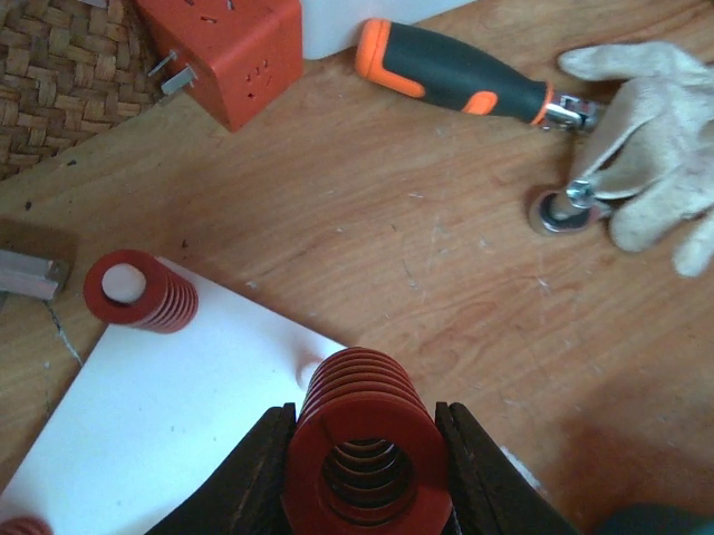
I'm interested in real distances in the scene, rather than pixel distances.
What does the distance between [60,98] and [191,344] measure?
13.0cm

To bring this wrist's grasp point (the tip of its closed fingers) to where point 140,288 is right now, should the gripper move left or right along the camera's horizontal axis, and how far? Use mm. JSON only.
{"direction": "left", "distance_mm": 85}

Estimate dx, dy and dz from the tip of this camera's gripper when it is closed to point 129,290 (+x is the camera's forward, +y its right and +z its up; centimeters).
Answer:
(6.5, -8.8, 2.7)

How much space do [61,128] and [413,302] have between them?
20.1 cm

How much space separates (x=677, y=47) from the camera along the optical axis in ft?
0.96

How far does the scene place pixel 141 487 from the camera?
195 millimetres

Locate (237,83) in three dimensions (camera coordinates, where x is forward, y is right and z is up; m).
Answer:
(0.218, -0.064, 0.096)

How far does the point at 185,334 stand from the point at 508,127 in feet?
0.75

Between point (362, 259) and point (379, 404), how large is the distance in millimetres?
179

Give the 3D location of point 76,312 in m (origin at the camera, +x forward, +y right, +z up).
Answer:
(0.223, -0.149, -0.021)

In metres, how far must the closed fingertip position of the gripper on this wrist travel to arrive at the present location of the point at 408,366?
0.14

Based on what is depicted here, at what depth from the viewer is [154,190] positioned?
24.3 centimetres

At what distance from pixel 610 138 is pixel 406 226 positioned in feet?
0.42

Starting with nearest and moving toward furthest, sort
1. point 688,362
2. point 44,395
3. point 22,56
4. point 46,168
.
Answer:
1. point 22,56
2. point 44,395
3. point 46,168
4. point 688,362

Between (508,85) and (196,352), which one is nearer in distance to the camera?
(196,352)

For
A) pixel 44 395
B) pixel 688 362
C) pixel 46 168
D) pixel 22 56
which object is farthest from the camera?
pixel 688 362

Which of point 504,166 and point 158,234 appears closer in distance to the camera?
point 158,234

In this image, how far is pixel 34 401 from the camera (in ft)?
0.69

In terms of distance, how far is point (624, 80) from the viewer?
30.0cm

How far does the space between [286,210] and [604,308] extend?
19.8 centimetres

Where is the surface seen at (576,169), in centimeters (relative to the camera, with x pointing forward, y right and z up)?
(26.1, 12.8, 6.2)

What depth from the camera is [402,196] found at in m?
0.26

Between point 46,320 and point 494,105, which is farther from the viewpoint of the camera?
point 494,105

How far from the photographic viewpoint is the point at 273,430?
0.08 meters

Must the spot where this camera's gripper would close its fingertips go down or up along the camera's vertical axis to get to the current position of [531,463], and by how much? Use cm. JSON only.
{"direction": "down", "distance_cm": 6.9}

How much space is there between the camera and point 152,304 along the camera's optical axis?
0.547 ft

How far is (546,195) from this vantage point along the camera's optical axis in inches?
10.12
